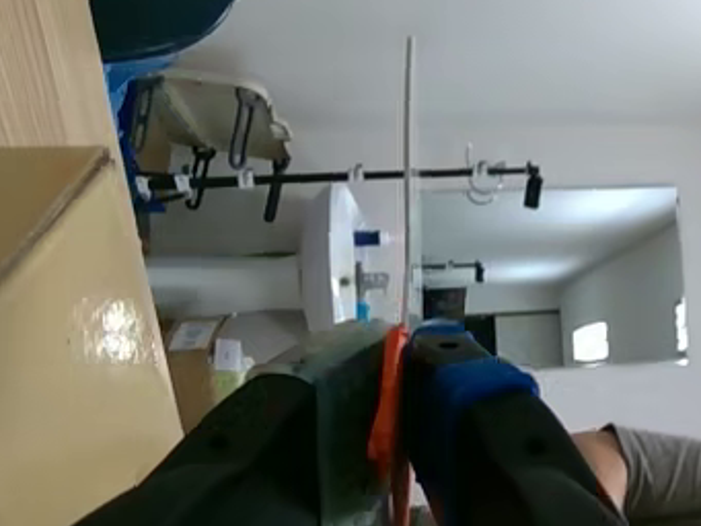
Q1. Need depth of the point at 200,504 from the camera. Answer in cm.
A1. 7.8 cm.

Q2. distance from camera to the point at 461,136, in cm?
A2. 269.0 cm.

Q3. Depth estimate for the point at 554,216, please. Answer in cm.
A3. 280.8 cm.

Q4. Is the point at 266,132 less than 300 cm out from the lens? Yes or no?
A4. Yes.

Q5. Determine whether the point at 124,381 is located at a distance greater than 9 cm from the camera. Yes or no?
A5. Yes.

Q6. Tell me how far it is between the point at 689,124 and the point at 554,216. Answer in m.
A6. 0.554 m.

